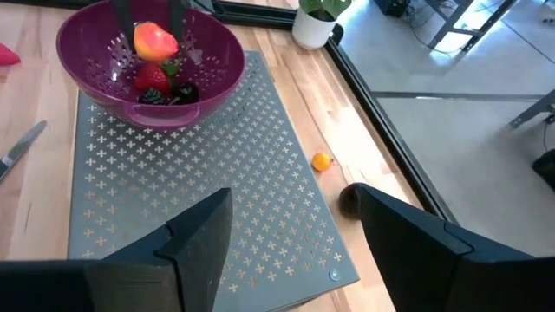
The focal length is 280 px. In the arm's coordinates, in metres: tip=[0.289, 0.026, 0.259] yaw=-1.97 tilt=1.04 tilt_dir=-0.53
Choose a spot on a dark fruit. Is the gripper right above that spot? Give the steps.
Dark fruit: pixel (180, 90)
Spot straight below the gripper: (249, 288)
Offset right in the image ≈ -0.085 m
Offset up in the image ≈ 0.171 m
Image right, in the arm's axes = (cos(yaw), sin(yaw)) = (cos(-1.97), sin(-1.97)) = (-0.389, -0.921)
Image up, in the arm's axes = (-sin(yaw), cos(yaw)) = (0.921, -0.389)
Move = offset right × image right + offset up × image up = -0.085 × (-0.389, -0.921) + 0.171 × (0.921, -0.389) = (0.191, 0.012) m
New position = tip + move = (0.289, 0.026) + (0.191, 0.012) = (0.480, 0.038) m
Distance to move = √(0.191² + 0.012²) = 0.191 m
Lined up (within 0.02 m)? 0.191 ≥ 0.02, so no
